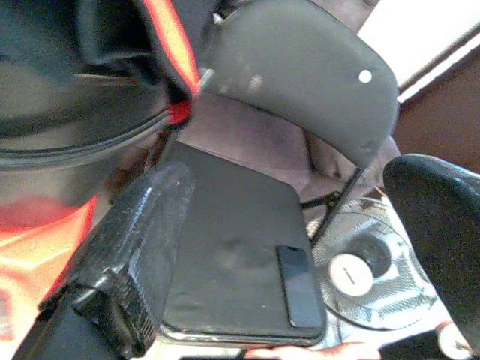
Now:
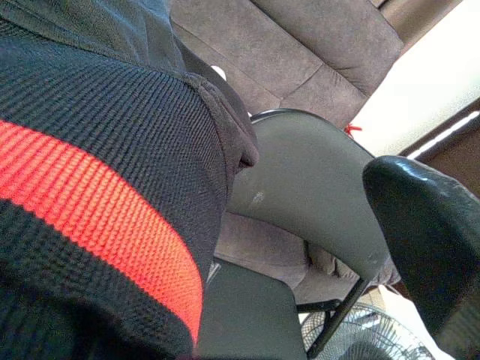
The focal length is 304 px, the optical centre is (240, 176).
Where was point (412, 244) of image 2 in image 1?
on the gripper
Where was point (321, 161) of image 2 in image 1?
[313, 45]
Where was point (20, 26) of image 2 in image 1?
out of view
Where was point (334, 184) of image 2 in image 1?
[327, 70]
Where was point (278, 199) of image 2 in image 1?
[275, 85]
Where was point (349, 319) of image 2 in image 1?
[349, 213]
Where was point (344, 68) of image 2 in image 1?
out of view
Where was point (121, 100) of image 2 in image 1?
out of view
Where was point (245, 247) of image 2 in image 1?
[251, 150]
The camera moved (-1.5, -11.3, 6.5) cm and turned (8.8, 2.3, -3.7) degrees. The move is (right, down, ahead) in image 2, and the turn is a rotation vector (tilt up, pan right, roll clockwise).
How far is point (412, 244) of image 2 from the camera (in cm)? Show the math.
Match in image 1: it moves with the camera, so can't triangulate
Depth by eye: about 7.7 cm
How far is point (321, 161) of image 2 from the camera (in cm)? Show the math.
Match in image 1: (313, 45)
Lens distortion: small
Without the rotation = (313, 45) rotated by (-8.8, -2.3, 3.7) degrees = (303, 102)
Parallax in y = 102 - 161 = -59 px
Pixels from centre = 102 - 176 = -74 px
Depth = (focal length * move down - pixels from centre * move ahead) / parallax = (304 * (-11.3) - (-74) * 6.5) / (-59) = (-3435.2 - (-481)) / (-59) = -2954.2 / (-59) = 50.1 cm
